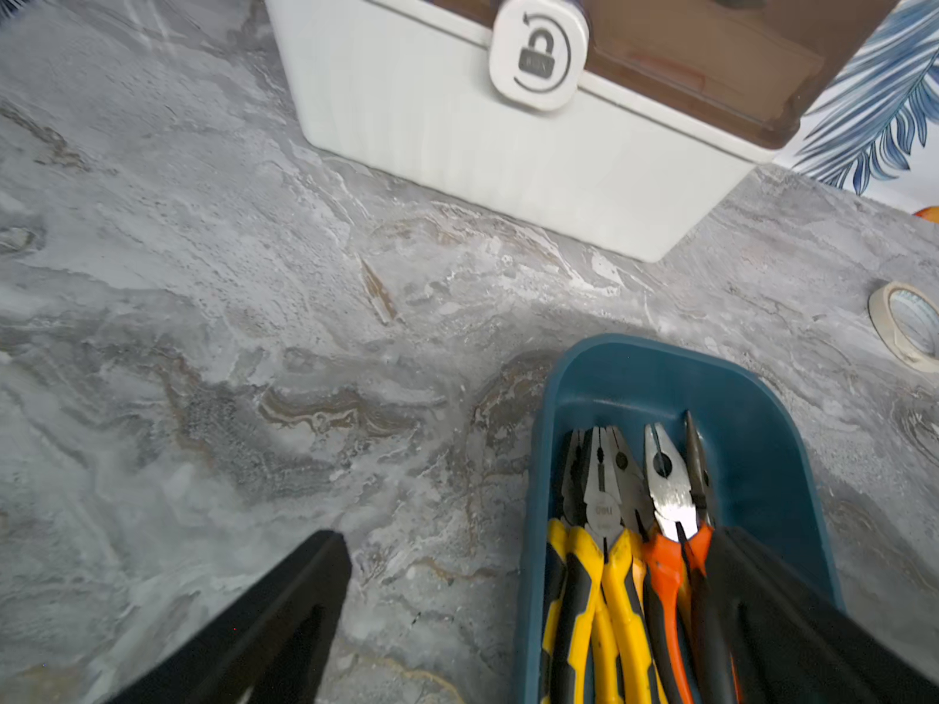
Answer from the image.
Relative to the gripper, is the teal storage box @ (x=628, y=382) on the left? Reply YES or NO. NO
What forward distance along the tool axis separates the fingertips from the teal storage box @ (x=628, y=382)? The teal storage box @ (x=628, y=382) is 158 millimetres ahead.
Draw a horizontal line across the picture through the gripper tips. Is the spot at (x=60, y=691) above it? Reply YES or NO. NO.
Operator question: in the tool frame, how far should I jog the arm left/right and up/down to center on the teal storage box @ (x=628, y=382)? Aligning the claw with the teal storage box @ (x=628, y=382) in gripper coordinates takes 67 millimetres to the right and 60 millimetres down.
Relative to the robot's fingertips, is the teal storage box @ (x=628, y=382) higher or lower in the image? The teal storage box @ (x=628, y=382) is higher in the image.
